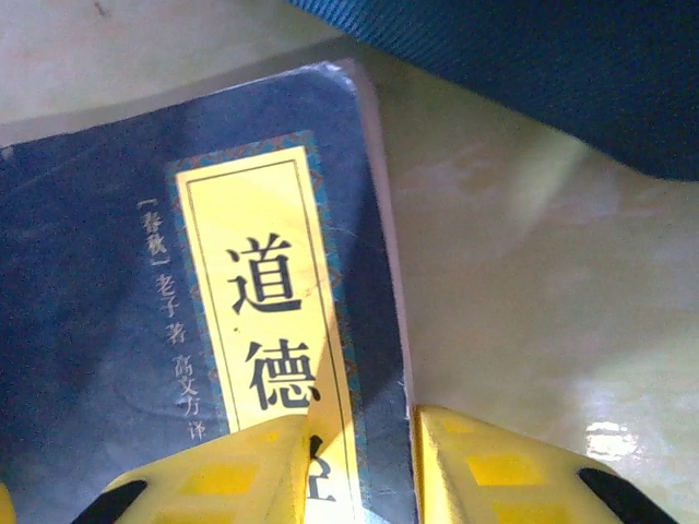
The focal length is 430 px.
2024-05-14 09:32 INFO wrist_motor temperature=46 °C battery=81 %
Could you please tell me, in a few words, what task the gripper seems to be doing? Grasping a book's edge
What's the depth to the point at (x=359, y=346)? 8.5 cm
is the camera less than 5 cm away from the yellow label at (x=262, y=306)
True or false? false
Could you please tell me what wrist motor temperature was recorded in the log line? The recorded wrist motor temperature was 46 °C.
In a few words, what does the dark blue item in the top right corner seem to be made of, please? Ribbed woven fabric
Give the depth of the point at (x=670, y=493) relative to the camera. 8.4 cm
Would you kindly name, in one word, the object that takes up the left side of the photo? Book
